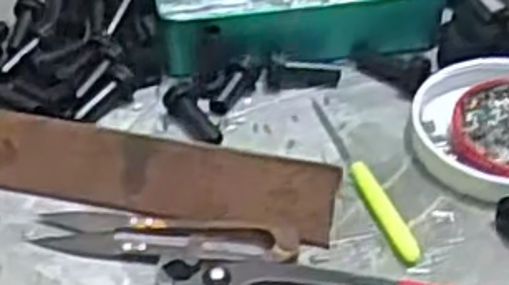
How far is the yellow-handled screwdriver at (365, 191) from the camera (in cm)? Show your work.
Edge pixels: (318, 101), (416, 265)
Physical size parallel to the image plane ≈ 9.0 cm
Size in the image = √((416 − 318)² + (265 − 101)²) = 191 px
Focal length ≈ 1010 px
Distance = focal length × physical size / size in the image = 1010 × 9.0 / 191 = 47.6 cm
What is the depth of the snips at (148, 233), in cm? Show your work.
Edge pixels: (32, 238), (296, 259)
Physical size parallel to the image plane ≈ 11.8 cm
Size in the image = √((296 − 32)² + (259 − 238)²) = 265 px
Distance = focal length × physical size / size in the image = 1010 × 11.8 / 265 = 45.0 cm
